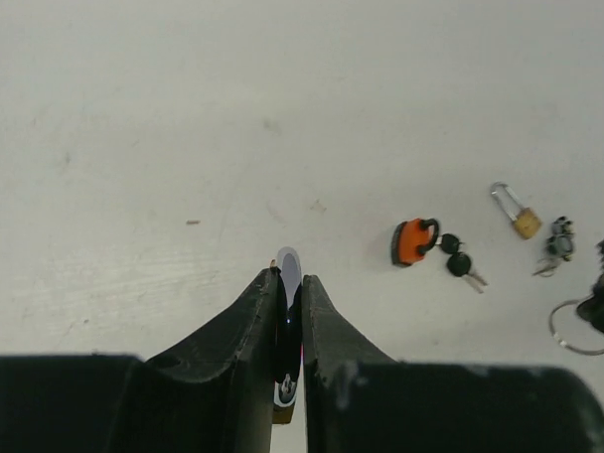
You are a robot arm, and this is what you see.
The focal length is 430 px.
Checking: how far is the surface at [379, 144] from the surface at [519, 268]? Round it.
22 centimeters
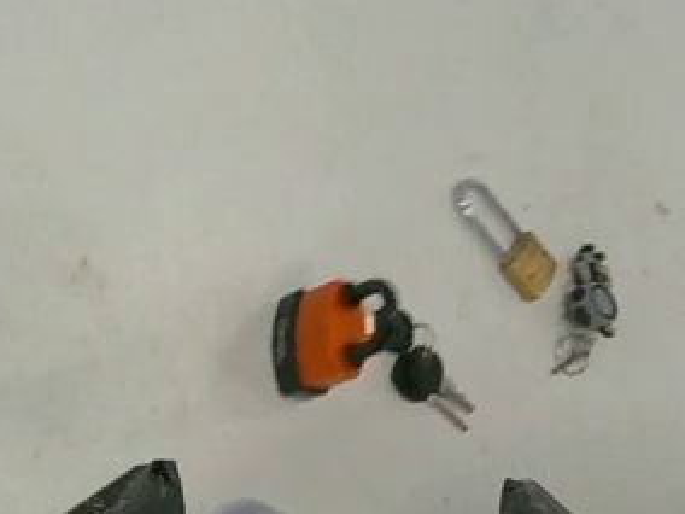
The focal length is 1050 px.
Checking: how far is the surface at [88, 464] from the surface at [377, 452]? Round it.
14 centimeters
